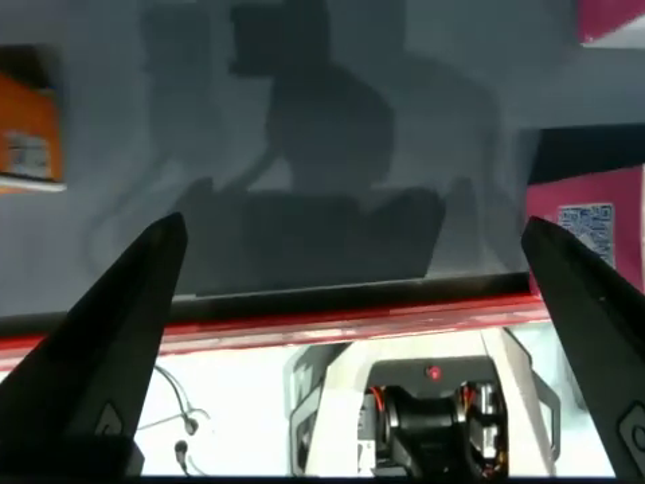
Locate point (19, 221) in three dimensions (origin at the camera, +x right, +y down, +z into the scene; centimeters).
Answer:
(-11.2, -0.8, 16.3)

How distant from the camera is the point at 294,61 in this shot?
0.170 metres

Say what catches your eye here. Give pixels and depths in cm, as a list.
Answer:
- orange box (16,114): 14.3 cm

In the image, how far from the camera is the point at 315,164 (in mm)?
170

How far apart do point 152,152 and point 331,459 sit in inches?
32.93

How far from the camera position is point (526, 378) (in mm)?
871

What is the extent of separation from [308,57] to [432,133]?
5.6cm

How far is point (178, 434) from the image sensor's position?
1029 millimetres

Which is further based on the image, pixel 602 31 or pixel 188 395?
pixel 188 395

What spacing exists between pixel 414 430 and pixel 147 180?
0.874 meters

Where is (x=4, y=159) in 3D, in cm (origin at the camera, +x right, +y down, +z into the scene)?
(-9.7, -2.5, 13.5)

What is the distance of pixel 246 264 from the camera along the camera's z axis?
16.8 centimetres

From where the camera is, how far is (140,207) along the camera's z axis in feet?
0.544

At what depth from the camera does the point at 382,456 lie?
2.982 feet

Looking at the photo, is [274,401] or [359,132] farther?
[274,401]

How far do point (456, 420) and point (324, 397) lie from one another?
0.930 feet

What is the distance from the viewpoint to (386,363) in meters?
0.873

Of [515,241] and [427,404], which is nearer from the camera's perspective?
[515,241]
